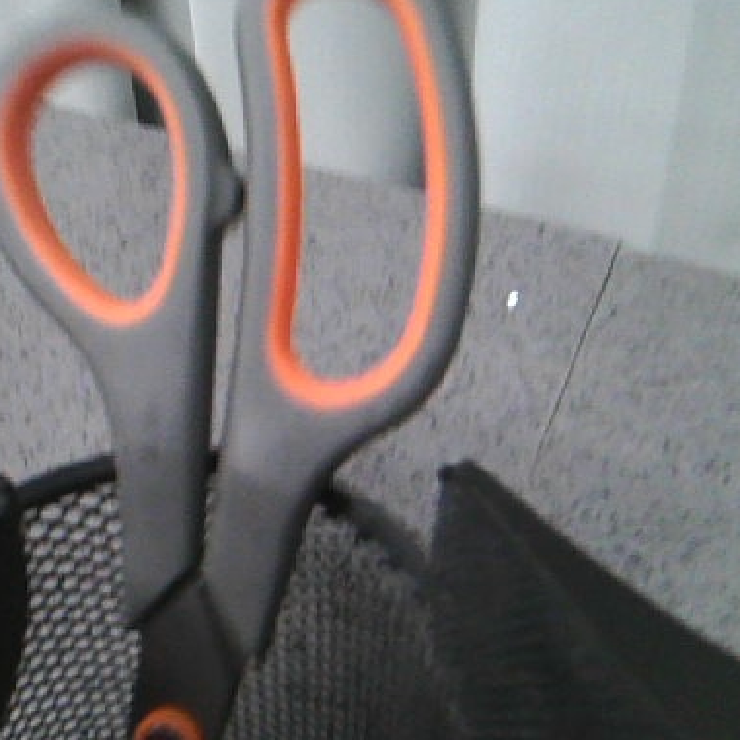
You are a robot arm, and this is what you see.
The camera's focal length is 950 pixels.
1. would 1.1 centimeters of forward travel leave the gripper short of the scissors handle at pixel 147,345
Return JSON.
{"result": true}
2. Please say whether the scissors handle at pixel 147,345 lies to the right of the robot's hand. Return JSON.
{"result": false}
